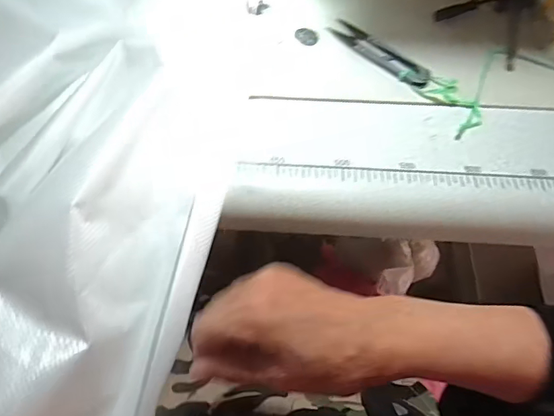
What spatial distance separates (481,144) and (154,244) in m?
0.266

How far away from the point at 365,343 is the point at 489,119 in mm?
230

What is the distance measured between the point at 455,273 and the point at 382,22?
0.599 metres

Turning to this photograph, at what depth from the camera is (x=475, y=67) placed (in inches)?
16.66

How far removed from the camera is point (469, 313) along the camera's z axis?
0.282 metres

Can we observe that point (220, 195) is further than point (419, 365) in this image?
Yes

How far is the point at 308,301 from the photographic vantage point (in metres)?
0.269

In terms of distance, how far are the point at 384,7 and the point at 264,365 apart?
0.370 metres

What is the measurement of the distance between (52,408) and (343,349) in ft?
0.547

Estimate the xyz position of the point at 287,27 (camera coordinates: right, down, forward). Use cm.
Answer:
(0.6, -16.2, 42.5)

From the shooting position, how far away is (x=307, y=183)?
1.176 feet

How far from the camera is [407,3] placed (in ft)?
1.527

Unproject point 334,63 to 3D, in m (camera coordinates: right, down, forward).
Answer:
(0.046, -0.124, 0.413)

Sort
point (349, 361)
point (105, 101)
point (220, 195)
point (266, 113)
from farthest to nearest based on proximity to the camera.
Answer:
point (266, 113)
point (220, 195)
point (105, 101)
point (349, 361)

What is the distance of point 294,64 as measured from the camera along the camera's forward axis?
0.408m

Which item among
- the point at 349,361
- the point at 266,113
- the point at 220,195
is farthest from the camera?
the point at 266,113

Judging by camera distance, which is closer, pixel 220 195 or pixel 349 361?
pixel 349 361

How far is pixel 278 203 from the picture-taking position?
13.95 inches

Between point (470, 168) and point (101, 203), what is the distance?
0.909 feet

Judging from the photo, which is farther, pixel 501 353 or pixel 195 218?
pixel 195 218

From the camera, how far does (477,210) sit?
14.71 inches

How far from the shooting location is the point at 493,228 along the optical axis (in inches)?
15.07

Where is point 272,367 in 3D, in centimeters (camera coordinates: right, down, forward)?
(-0.3, 9.2, 25.8)
